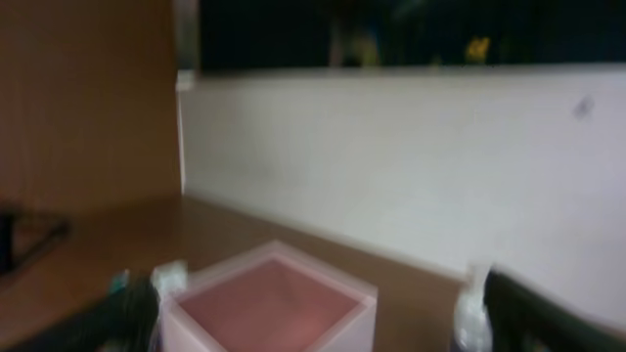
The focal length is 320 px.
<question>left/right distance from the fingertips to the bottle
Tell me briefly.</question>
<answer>Something like 16.2 centimeters right.</answer>
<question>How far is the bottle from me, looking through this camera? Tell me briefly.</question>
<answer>About 31.5 centimeters.</answer>
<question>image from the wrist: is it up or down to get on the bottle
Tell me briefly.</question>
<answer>Needs to go down.</answer>
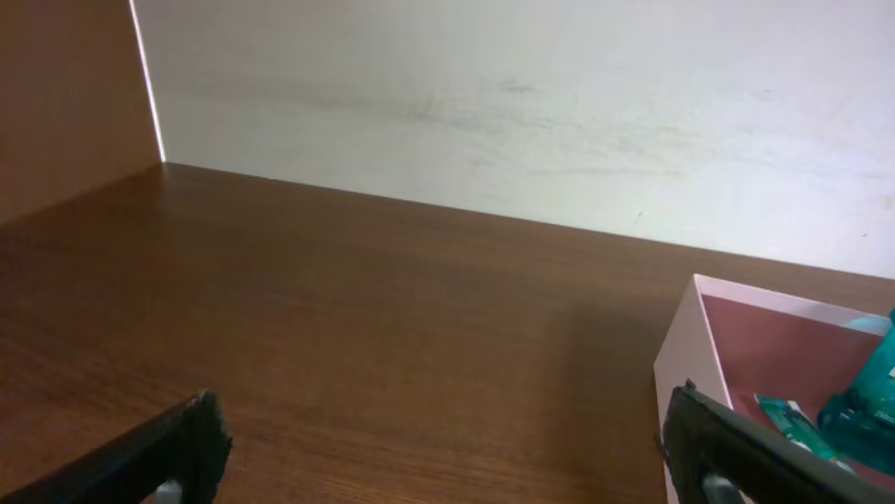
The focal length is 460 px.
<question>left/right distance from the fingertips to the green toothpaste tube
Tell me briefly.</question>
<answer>Something like 25.1 centimeters right.</answer>
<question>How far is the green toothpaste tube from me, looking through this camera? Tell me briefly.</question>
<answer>About 33.5 centimeters.</answer>
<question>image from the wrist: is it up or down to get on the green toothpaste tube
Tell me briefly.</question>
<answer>Needs to go down.</answer>
